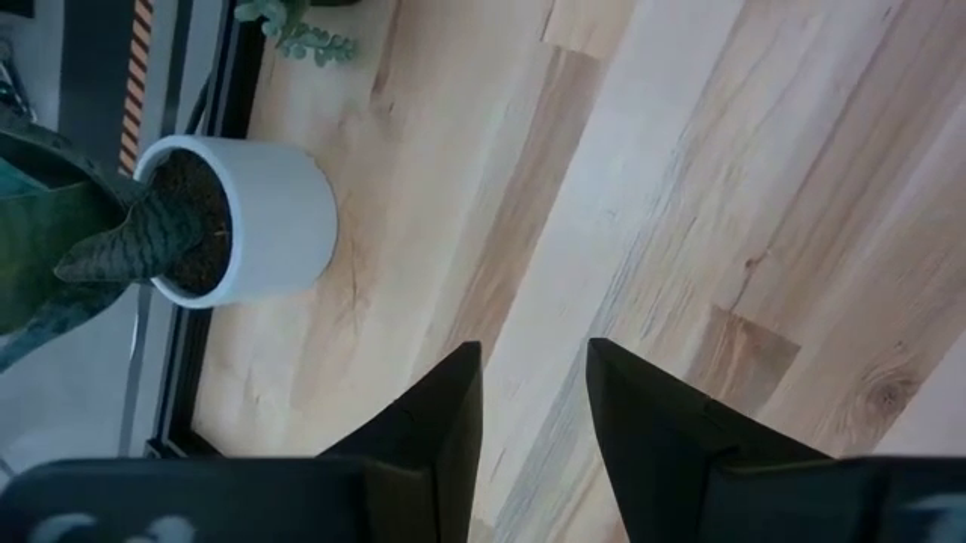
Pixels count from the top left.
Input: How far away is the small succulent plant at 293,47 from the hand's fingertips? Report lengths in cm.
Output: 23.4cm.
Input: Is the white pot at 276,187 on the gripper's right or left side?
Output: Left.
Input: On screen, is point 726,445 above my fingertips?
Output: No.
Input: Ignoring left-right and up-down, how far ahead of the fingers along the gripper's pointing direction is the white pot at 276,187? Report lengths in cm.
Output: 18.4cm.
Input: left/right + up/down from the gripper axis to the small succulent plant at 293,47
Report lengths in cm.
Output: Left 11.4cm, then up 8.2cm.
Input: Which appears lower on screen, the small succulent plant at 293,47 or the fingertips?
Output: The fingertips.
